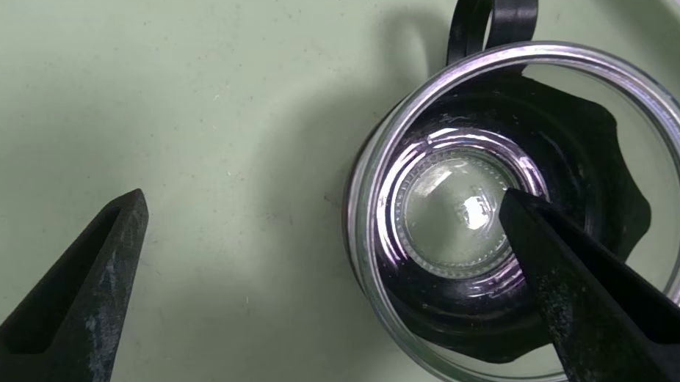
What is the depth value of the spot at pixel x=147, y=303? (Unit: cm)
14.4 centimetres
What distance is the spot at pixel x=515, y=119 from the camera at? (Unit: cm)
13.4 centimetres
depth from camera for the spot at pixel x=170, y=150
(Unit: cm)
14.5 centimetres
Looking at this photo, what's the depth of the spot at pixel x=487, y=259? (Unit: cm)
14.6 centimetres
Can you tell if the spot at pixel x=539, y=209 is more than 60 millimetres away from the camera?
yes
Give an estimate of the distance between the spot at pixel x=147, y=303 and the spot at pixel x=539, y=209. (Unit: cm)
11.5 centimetres
